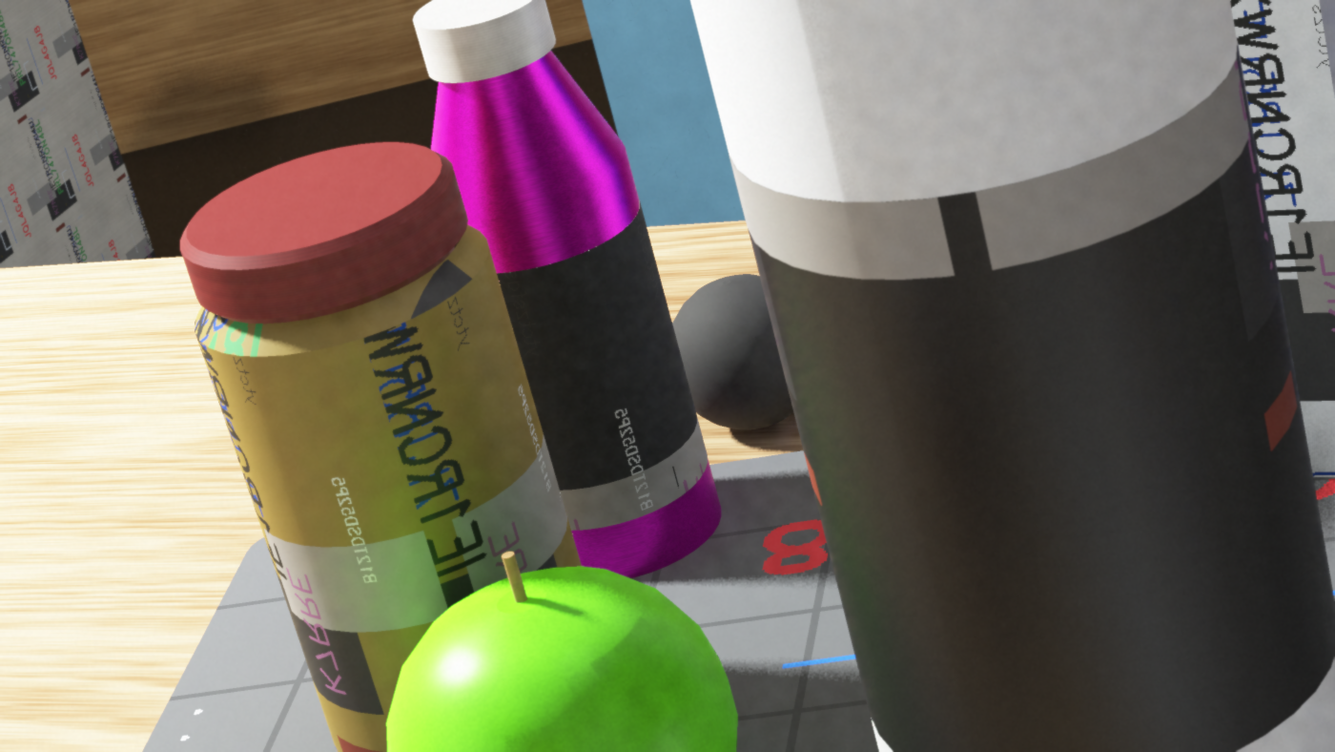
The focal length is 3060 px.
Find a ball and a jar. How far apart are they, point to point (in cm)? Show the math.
Ball: at (732, 355), depth ≈ 76.6 cm
Jar: at (371, 407), depth ≈ 61.1 cm
Gap across the image ≈ 7.6 cm
Depth gap = 76.6 - 61.1 = 15.5 cm
Total distance = √(gap across the image² + depth gap²) = √(7.6² + 15.5²) = 17.3 cm
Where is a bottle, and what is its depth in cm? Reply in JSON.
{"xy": [573, 282], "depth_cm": 69.8}
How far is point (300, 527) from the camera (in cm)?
62.8
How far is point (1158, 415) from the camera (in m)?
0.505
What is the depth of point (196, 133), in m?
4.049
